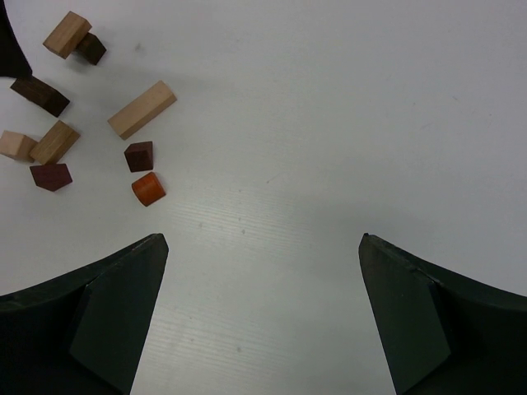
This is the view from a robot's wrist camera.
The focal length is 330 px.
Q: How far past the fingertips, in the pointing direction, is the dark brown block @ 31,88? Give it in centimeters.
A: approx. 29.6 centimeters
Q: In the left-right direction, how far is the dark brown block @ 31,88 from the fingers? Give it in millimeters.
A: left by 300 millimeters
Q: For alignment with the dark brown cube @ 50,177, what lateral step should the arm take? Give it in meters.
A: left by 0.262 meters
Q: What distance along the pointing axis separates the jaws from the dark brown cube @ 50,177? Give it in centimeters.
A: approx. 19.5 centimeters
